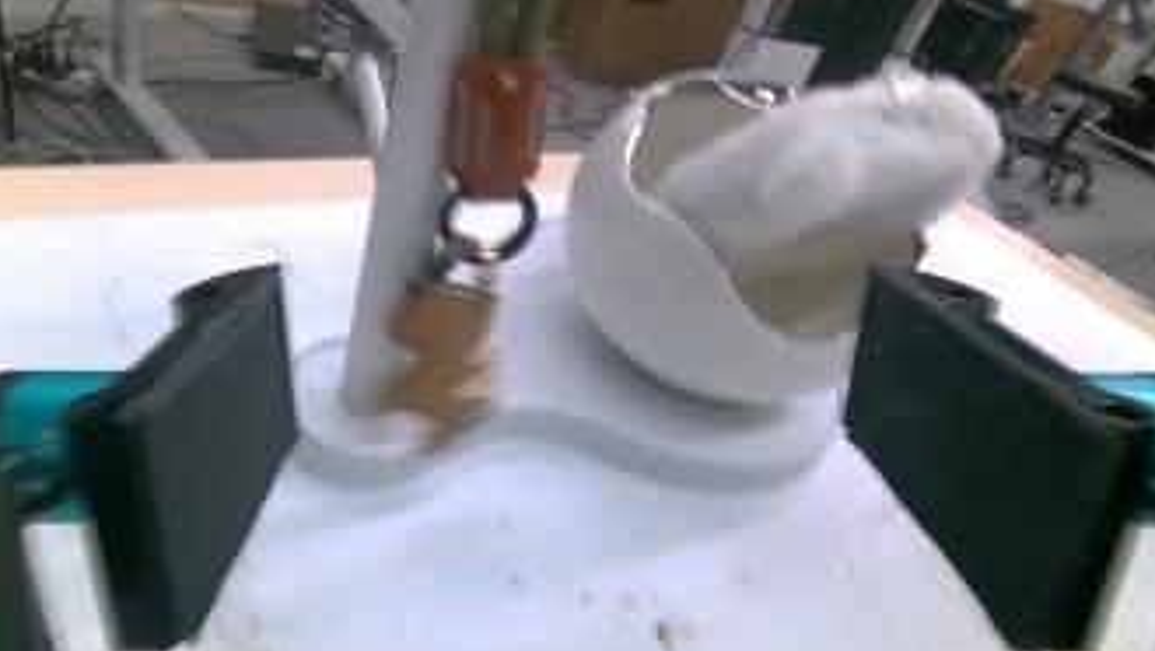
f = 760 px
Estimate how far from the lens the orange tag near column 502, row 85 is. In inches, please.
~6.8 in
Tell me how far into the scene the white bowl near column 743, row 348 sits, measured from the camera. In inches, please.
~9.9 in
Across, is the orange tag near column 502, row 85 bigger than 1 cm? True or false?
true
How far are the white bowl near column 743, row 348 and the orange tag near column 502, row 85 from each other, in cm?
~13.0 cm
